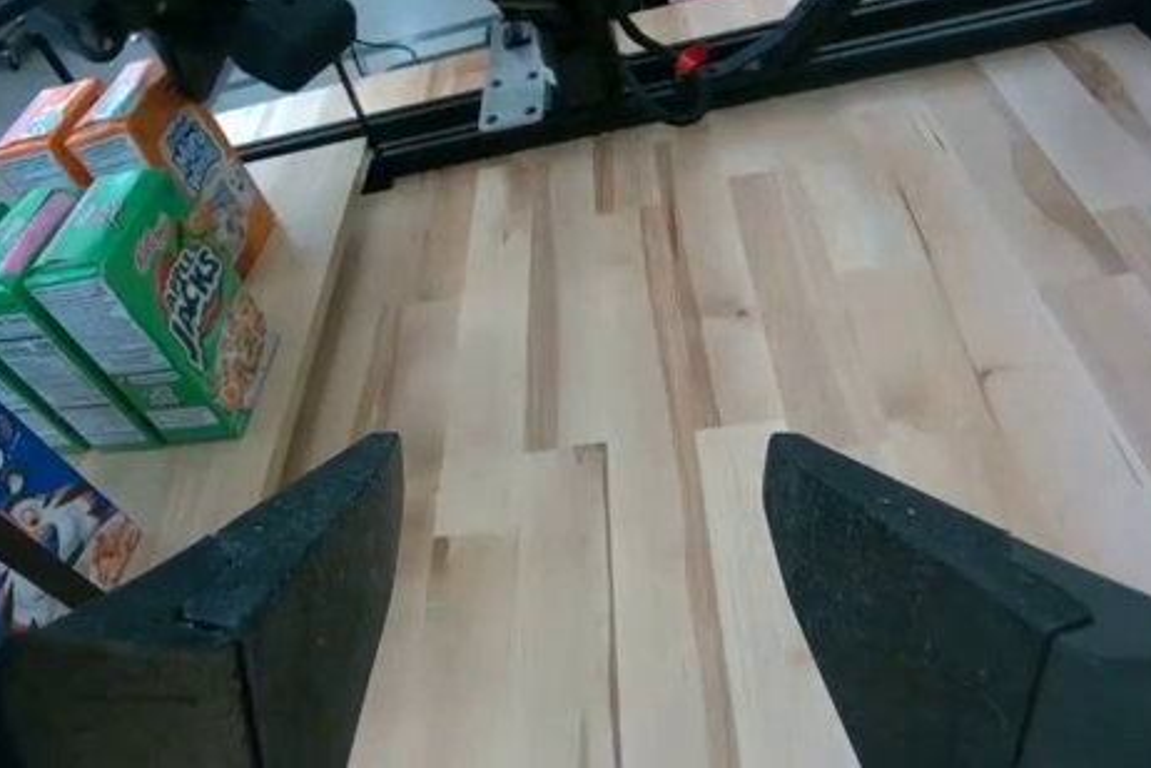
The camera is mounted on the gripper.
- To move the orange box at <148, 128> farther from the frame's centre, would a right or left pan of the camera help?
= right
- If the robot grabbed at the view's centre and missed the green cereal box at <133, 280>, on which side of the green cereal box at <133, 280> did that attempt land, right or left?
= right
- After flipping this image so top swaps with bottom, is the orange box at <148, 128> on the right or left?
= left
